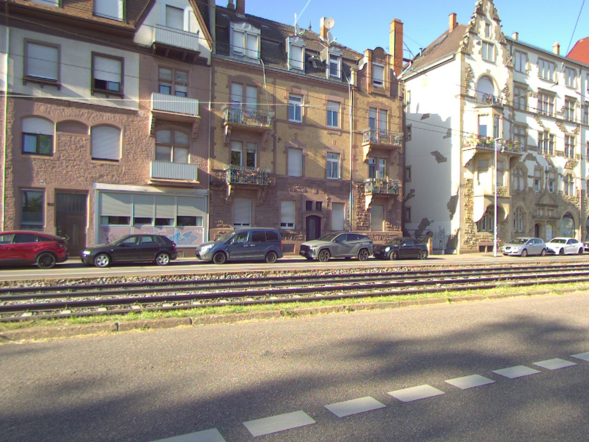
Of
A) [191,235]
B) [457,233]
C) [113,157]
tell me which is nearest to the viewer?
[113,157]

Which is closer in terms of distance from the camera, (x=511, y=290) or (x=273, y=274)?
(x=511, y=290)

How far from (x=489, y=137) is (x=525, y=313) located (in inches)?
1251

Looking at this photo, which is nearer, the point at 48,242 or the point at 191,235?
the point at 48,242

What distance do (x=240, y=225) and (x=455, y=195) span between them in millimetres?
18582

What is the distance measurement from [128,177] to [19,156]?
197 inches

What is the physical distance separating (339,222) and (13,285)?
21.8 m

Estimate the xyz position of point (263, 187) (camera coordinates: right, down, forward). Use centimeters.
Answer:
(-192, -202, 2756)

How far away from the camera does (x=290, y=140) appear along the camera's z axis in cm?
2890

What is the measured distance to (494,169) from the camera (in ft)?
119

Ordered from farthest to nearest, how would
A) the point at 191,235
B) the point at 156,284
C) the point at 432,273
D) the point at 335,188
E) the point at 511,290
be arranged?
the point at 335,188, the point at 191,235, the point at 432,273, the point at 156,284, the point at 511,290

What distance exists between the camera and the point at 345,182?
3067cm

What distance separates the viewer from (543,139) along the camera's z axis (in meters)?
41.2

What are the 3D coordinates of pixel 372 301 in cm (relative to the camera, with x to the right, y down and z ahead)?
(144, 142, 791)

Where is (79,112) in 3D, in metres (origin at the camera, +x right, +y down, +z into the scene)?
(-11.11, -5.39, 23.47)

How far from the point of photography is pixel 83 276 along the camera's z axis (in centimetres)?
1298

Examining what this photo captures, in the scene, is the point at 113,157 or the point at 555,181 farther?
the point at 555,181

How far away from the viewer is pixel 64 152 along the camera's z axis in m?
23.1

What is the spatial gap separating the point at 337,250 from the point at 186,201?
9.19 meters

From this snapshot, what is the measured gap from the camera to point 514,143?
36.8m

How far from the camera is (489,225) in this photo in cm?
3739

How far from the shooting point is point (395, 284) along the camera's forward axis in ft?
41.9

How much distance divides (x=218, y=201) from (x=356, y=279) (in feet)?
47.3
